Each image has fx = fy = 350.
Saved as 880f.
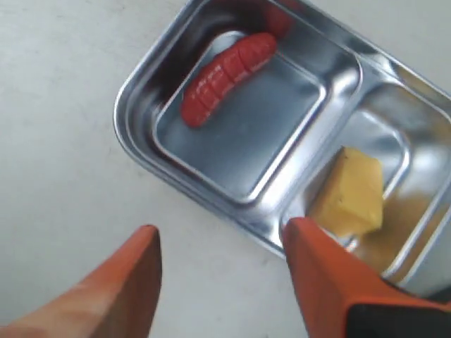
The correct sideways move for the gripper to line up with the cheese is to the right.
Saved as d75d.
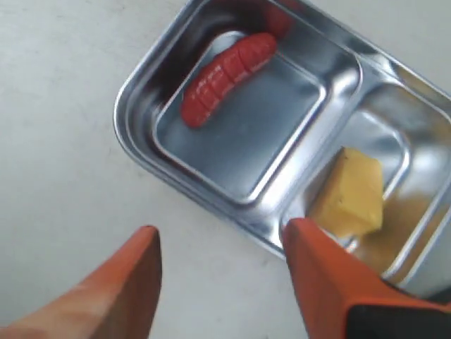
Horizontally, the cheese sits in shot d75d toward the right.
